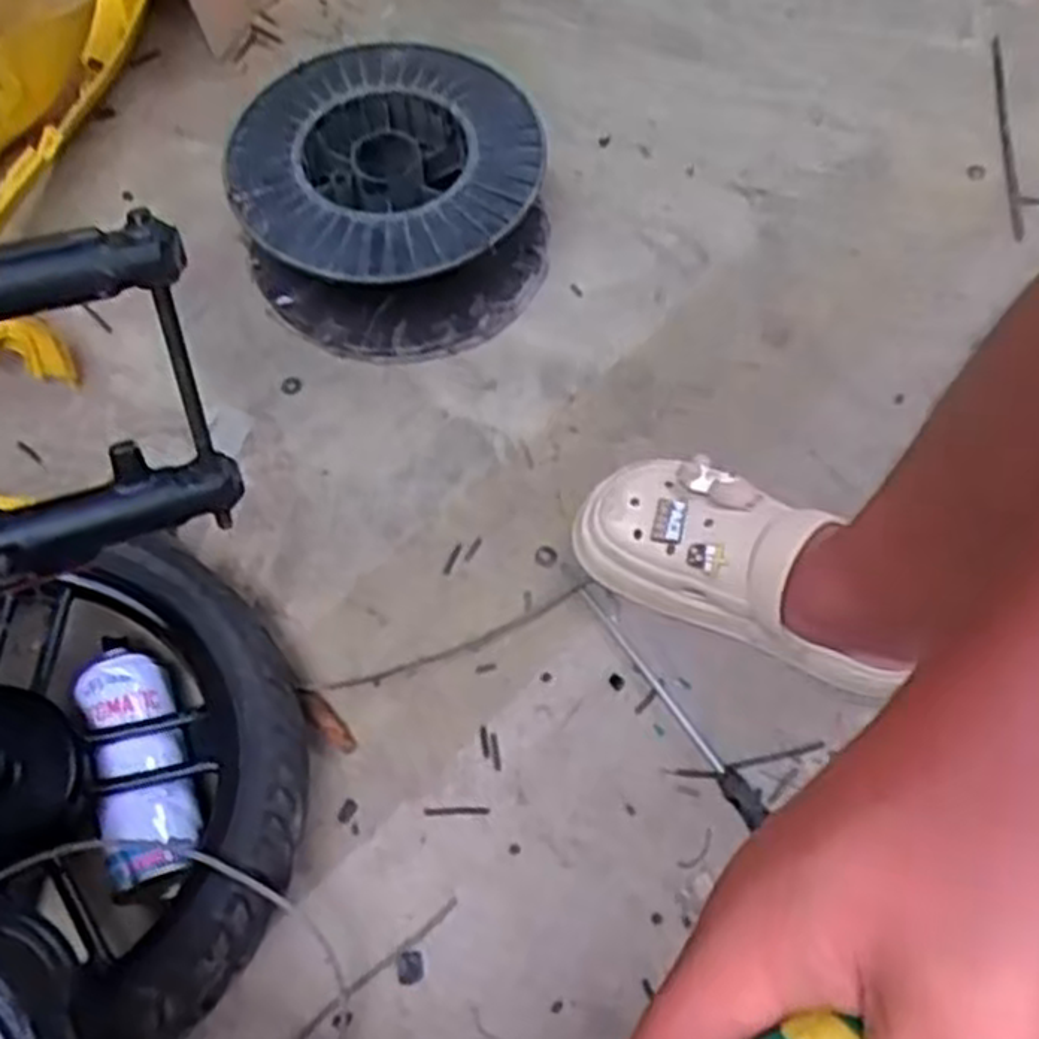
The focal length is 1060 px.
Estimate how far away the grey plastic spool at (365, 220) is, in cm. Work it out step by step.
Opposite edges: (222, 176), (545, 176)
Actual size: about 28.5 cm
Size in pixels = 545 - 222 = 323 px
Distance from the camera = focal length * actual size / size in pixels = 1060 * 28.5 / 323 = 93.5 cm
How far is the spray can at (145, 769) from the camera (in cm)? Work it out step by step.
Opposite edges: (113, 641), (163, 896)
Actual size: about 17.9 cm
Size in pixels = sqrt((163 - 113)^2 + (896 - 641)^2) = 260 px
Distance from the camera = focal length * actual size / size in pixels = 1060 * 17.9 / 260 = 73.0 cm
